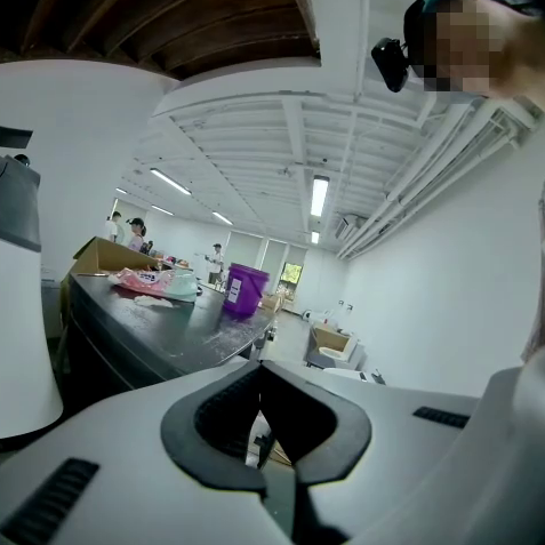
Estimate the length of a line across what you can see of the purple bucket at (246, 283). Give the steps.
Real size ≈ 12.7 cm
Opposite edges: (226, 285), (260, 295)
Size in the image = √((260 - 226)² + (295 - 285)²) = 35 px
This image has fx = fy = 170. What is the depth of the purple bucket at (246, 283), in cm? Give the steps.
Distance = focal length · real size / size in the image = 170 · 12.7 / 35 = 61.7 cm
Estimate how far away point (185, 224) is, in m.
4.025
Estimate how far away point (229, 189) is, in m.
3.469
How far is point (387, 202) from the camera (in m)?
1.656
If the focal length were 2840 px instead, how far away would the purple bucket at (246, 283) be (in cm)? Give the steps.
Distance = focal length · real size / size in the image = 2840 · 12.7 / 35 = 1030.5 cm
